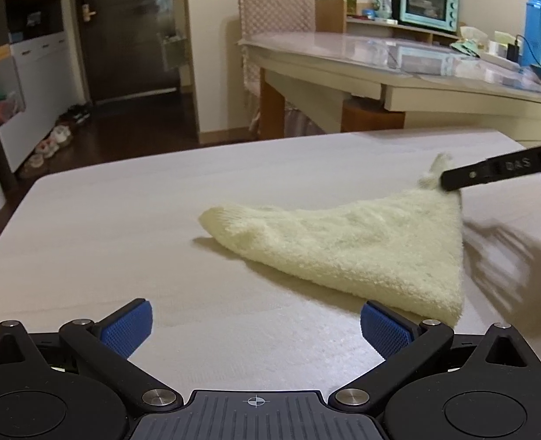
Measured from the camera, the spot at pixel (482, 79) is 51 centimeters away.
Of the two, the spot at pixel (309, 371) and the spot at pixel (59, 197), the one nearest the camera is the spot at pixel (309, 371).
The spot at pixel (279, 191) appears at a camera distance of 33 centimeters.
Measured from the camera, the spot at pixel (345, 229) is 24 centimeters away.
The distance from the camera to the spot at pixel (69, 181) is 36 centimeters.
